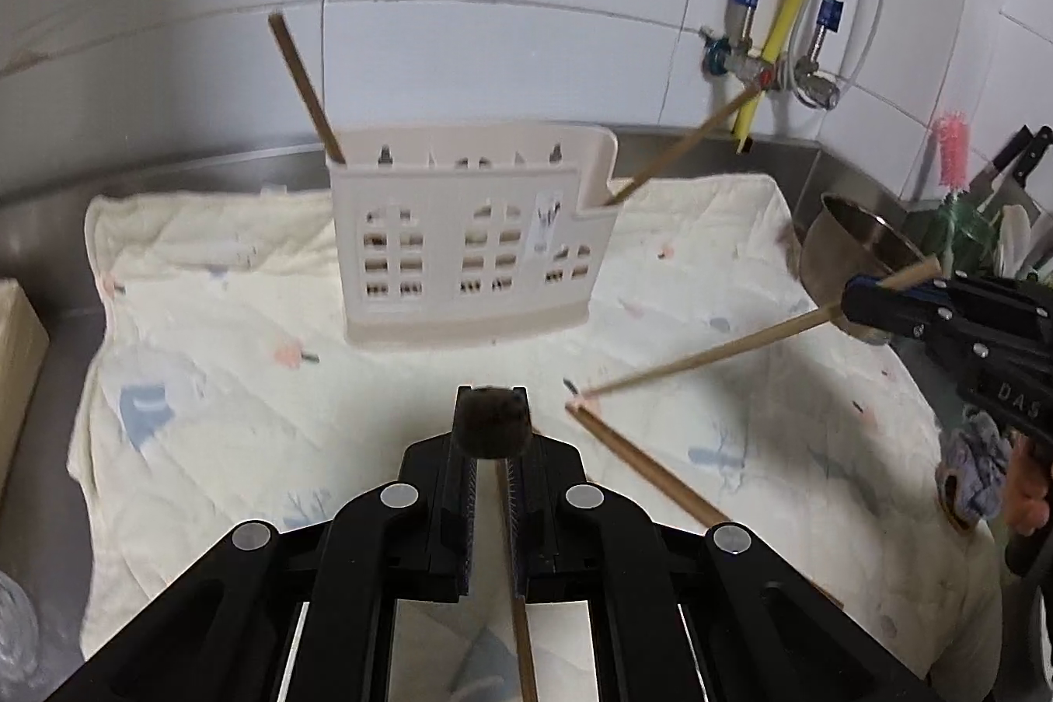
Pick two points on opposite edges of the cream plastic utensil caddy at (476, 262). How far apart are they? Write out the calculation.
True span ~ 15.4 cm
Edges: (471, 126), (479, 341)
Span in pixels = sqrt((479 - 471)**2 + (341 - 126)**2) = 215 px
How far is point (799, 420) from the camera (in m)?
0.317
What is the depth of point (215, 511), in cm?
21.9
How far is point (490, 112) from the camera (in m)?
0.400
